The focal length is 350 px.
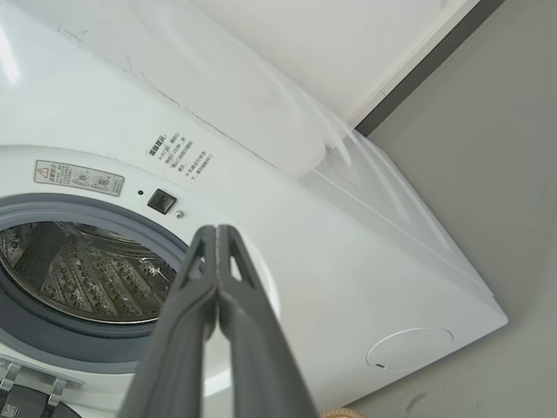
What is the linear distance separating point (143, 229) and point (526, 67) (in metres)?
0.736

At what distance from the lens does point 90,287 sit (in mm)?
708

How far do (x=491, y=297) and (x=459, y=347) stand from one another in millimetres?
81

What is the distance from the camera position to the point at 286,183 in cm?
31.8

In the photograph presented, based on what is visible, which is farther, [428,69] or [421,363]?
[428,69]

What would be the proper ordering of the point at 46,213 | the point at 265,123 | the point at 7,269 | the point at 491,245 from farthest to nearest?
the point at 491,245
the point at 7,269
the point at 265,123
the point at 46,213

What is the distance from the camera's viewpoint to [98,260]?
2.510ft

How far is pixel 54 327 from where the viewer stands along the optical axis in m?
0.508

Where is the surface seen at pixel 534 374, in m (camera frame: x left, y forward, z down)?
(-0.306, 0.470, 0.201)

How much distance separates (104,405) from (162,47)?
56.6 cm

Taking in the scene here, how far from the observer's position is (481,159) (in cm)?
69.2

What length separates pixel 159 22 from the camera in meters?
0.399

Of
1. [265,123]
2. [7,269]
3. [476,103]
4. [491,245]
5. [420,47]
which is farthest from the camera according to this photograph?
[420,47]

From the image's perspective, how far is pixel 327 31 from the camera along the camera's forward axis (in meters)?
0.822

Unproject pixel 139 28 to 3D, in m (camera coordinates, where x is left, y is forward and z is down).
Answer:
(0.137, 0.331, -0.180)

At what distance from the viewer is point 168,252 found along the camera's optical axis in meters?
0.370

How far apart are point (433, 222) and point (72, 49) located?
0.602m

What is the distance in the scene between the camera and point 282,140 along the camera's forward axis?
1.262ft

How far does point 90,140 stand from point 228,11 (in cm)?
63.2

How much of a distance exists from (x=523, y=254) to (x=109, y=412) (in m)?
0.683

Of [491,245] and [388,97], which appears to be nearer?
[491,245]

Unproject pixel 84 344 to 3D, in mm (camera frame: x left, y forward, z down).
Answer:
(311, 518, 219)

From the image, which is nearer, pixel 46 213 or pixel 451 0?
pixel 46 213
